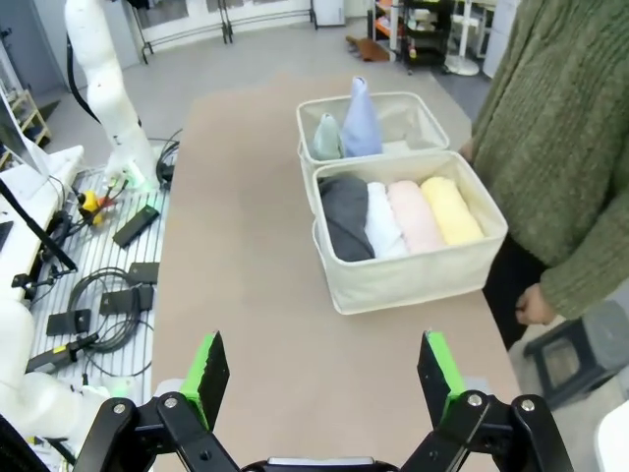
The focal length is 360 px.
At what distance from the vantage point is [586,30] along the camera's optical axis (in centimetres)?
31.2

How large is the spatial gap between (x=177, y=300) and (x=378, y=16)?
356.2cm

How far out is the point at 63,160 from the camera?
1.10 meters

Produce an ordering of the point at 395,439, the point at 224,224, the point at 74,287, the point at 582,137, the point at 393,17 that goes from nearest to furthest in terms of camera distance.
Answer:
the point at 582,137, the point at 395,439, the point at 224,224, the point at 74,287, the point at 393,17

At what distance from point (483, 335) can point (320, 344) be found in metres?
0.27

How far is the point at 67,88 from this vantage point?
3.54 metres

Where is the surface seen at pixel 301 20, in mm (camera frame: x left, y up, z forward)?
(175, 2757, 3778)

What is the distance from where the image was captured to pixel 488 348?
53.0cm

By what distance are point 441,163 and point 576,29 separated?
1.178 feet

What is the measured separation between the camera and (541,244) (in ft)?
1.73

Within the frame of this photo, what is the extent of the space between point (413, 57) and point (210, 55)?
2.12 meters

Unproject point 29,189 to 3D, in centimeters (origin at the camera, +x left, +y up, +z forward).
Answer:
(107.3, 21.1, 102.5)

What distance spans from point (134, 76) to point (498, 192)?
405.8cm

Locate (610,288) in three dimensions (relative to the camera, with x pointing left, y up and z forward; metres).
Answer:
(-0.413, -0.060, 0.374)

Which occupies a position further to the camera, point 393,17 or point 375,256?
point 393,17

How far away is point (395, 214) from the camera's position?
61.7cm

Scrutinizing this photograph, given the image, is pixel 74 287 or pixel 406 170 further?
pixel 74 287

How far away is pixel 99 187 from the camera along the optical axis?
3.437ft

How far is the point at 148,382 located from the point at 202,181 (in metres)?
0.48

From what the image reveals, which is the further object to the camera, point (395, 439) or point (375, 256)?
point (375, 256)

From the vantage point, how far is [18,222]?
92.1cm

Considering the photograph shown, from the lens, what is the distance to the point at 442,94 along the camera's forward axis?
260.8cm

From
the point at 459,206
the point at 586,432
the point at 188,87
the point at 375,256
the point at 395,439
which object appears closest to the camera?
the point at 395,439
